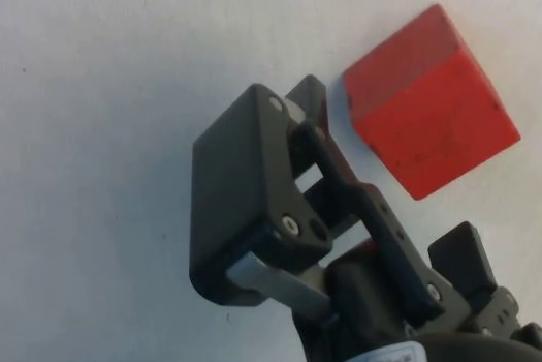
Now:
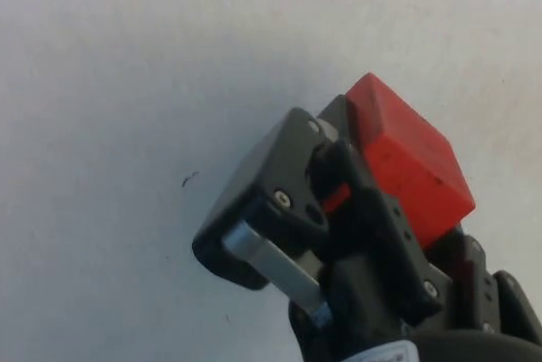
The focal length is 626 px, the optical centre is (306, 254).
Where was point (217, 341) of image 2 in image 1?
[211, 344]
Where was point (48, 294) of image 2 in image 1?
[0, 271]
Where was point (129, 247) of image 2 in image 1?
[115, 220]
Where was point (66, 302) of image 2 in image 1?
[24, 283]
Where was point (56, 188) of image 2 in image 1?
[25, 134]
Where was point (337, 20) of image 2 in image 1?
out of view
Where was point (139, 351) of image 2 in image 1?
[112, 349]
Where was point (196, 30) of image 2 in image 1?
out of view
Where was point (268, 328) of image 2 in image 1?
[277, 332]
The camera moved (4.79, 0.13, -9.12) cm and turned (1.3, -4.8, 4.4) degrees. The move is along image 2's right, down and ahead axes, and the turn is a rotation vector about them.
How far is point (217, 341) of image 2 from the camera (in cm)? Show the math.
Same point in image 1: (211, 344)
Lens distortion: small
With the camera's turn undone = (211, 344) rotated by (-1.3, 4.8, -4.4) degrees = (271, 363)
Shift in x = 271 - 217 = 54 px
Pixels from centre = 271 - 306 = -35 px
Depth = (focal length · move right - pixels from centre · move ahead) / shift = (626 · 4.79 - (-35) · (-9.12)) / 54 = (2998.54 - 319.2) / 54 = 2679.34 / 54 = 49.6 cm
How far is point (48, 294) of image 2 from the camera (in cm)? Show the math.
Same point in image 1: (0, 271)
Lens distortion: small
With the camera's turn undone = (0, 271) rotated by (-1.3, 4.8, -4.4) degrees = (65, 305)
Shift in x = 65 - 48 = 17 px
Pixels from centre = 65 - 306 = -241 px
Depth = (focal length · move right - pixels from centre · move ahead) / shift = (626 · 4.79 - (-241) · (-9.12)) / 17 = (2998.54 - 2197.92) / 17 = 800.62 / 17 = 47.1 cm
